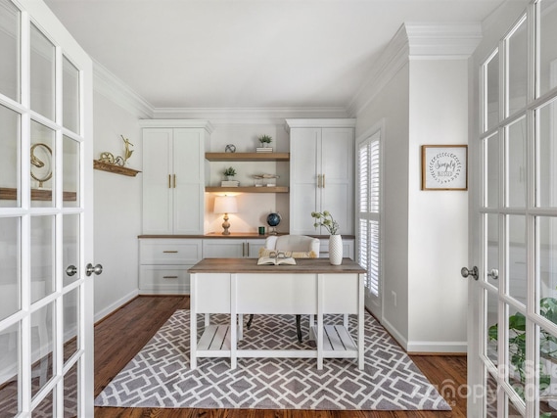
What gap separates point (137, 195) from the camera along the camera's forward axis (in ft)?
12.9

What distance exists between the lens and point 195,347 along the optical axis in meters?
2.14

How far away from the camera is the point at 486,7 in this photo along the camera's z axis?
2.13 meters

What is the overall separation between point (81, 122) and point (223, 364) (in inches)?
74.2

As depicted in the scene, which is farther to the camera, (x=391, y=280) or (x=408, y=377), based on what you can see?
(x=391, y=280)

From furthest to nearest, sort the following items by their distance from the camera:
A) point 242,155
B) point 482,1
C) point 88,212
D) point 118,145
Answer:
point 242,155 > point 118,145 > point 482,1 > point 88,212

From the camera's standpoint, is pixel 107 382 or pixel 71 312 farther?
pixel 107 382

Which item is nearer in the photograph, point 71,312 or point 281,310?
point 71,312

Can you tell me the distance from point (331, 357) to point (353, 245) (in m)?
1.89

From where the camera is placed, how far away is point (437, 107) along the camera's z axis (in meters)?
2.43

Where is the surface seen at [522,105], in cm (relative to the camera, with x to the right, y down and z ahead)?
(80, -34, 97)

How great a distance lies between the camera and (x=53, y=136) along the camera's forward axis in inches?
44.7

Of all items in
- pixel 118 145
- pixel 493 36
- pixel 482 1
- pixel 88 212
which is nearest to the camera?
pixel 493 36

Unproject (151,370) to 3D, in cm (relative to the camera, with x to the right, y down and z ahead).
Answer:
(-94, 119, 212)

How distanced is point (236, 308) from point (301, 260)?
26.4 inches

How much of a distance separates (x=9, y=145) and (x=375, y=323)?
124 inches

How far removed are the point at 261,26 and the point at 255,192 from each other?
234 centimetres

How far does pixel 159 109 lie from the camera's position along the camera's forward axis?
14.1 ft

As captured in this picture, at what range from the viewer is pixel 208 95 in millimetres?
3792

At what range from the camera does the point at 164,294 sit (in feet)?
12.9

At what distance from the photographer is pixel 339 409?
1.75 metres

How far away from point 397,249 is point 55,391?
8.29 feet

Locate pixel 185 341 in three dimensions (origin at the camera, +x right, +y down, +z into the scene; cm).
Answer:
(-84, 119, 257)
